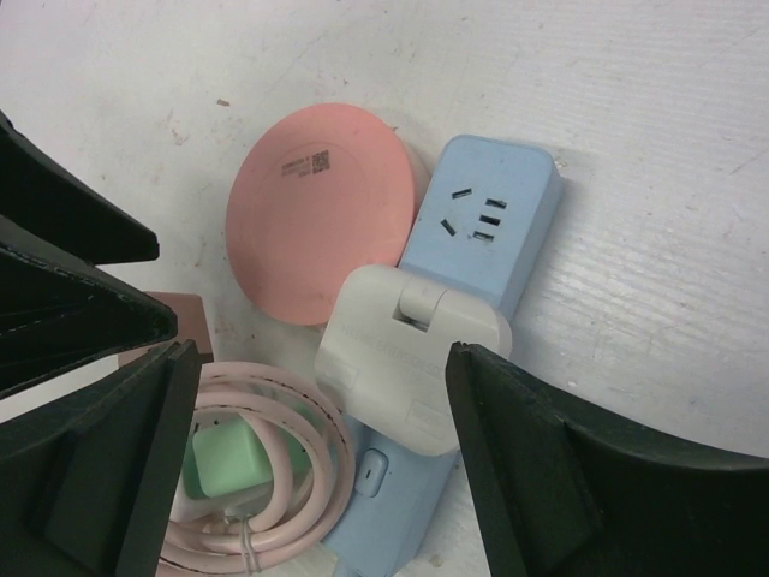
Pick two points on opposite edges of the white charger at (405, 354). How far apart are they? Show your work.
Actual size ~ 5.6 cm
Endpoints: (367, 425), (444, 286)
Size in the image = sqrt((444 - 367)**2 + (425 - 286)**2) = 159 px
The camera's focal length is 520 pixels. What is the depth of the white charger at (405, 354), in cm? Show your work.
Depth = focal length * actual size / size in the image = 520 * 5.6 / 159 = 18.3 cm
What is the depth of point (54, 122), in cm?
44.1
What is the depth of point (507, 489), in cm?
10.3
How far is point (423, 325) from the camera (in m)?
0.18
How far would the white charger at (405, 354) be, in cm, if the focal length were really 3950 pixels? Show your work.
Depth = focal length * actual size / size in the image = 3950 * 5.6 / 159 = 139.1 cm
